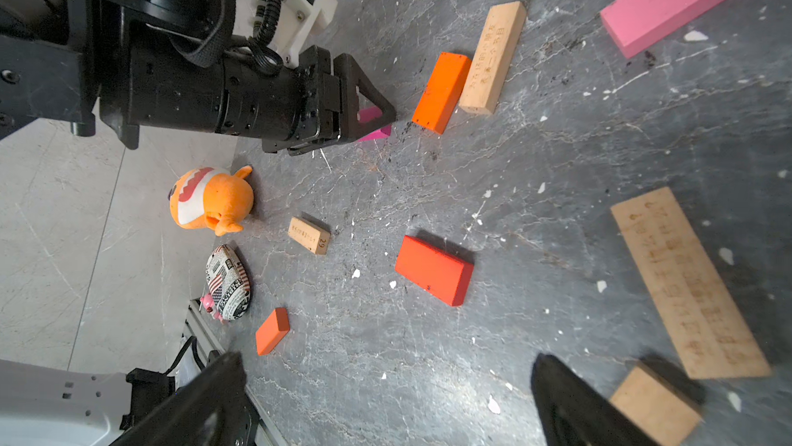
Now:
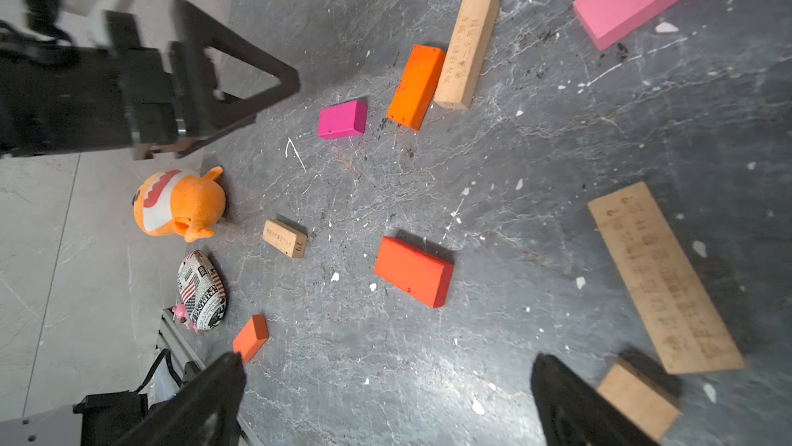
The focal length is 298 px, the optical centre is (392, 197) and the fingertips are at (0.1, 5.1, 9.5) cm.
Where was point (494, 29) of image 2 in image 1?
[520, 37]
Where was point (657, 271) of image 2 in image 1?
[680, 276]
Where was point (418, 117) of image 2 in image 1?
[443, 121]
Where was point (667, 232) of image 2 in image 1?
[691, 237]
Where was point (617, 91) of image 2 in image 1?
[643, 98]
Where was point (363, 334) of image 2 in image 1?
[382, 330]
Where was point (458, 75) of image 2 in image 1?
[483, 81]
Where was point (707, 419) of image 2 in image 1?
[731, 428]
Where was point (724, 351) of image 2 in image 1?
[749, 358]
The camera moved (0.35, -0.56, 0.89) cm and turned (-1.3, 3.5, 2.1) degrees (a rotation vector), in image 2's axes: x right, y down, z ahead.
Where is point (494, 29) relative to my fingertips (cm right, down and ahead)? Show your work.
Same point in image 1: (520, 37)
Lens distortion: small
Without the rotation = (520, 37) rotated by (1.3, -3.5, -2.1) degrees = (494, 28)
Disparity in y = 28 − 29 = -1 px, too small to triangulate
Estimated depth ≈ 22.0 cm
Right of the camera ≈ 7.6 cm
Down from the camera ≈ -11.6 cm
Offset = (right, down, depth) − fingertips = (7.6, -11.6, 22.0) − (0.1, 5.1, 9.5) = (7.5, -16.7, 12.5) cm
Between the fingers? no
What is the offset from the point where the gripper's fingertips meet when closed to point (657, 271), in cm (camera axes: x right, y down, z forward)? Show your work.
Same point in image 1: (680, 276)
Lens distortion: small
Without the rotation = (680, 276) rotated by (1.3, -3.5, -2.1) degrees = (648, 255)
Disparity in y = 255 − 271 = -16 px
Pixels from centre = 255 − 197 = 58 px
Depth = (focal length × move down − pixels from centre × move ahead) ÷ disparity = (298 × (-0.56) − 58 × 0.89) ÷ (-16) = (-166.88 − 51.62) ÷ (-16) = -218.5 ÷ (-16) = 13.7 cm
Right of the camera ≈ 12.3 cm
Down from the camera ≈ 3.2 cm
Offset = (right, down, depth) − fingertips = (12.3, 3.2, 13.7) − (0.1, 5.1, 9.5) = (12.2, -1.9, 4.2) cm
Between the fingers? no
